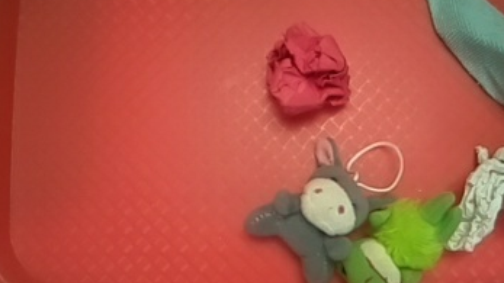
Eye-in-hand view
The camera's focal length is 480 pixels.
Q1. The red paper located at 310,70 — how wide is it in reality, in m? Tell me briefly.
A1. The width across the red paper located at 310,70 works out to 0.046 metres.

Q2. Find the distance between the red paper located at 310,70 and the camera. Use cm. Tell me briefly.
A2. The distance from the camera to the red paper located at 310,70 is 26.1 centimetres.

